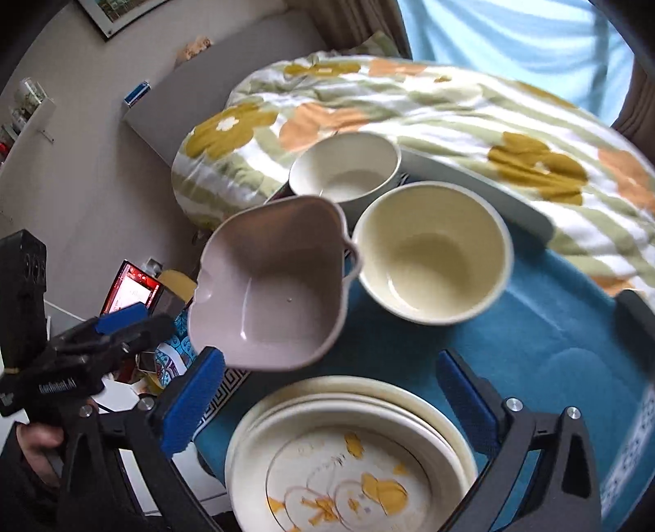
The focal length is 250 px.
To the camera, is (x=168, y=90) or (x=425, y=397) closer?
(x=425, y=397)

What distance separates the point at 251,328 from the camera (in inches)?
9.27

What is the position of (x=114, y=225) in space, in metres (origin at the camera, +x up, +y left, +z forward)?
(0.237, 0.955, 0.804)

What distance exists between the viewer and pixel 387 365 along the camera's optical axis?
7.52 inches

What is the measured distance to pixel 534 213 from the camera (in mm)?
166

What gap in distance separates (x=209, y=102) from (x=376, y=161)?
3.269 feet

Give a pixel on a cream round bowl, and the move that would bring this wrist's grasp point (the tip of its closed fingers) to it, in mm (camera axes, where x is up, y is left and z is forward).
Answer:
[434, 254], offset (57, -90, 74)

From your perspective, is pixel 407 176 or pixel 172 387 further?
pixel 407 176

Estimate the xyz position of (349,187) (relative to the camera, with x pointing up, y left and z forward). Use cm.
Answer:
(10.3, -2.5, 27.2)

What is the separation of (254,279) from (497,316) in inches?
9.34

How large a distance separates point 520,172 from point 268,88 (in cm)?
91.6

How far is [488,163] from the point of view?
0.446 meters

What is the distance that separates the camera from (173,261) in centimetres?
115.1

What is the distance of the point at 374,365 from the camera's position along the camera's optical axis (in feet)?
0.638

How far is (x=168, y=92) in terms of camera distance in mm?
646

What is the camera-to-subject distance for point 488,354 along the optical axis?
0.166m

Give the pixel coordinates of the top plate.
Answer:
[348,487]

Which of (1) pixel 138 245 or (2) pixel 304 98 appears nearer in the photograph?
(2) pixel 304 98

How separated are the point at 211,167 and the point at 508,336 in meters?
0.797

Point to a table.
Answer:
[552,336]

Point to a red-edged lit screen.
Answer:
(135, 291)
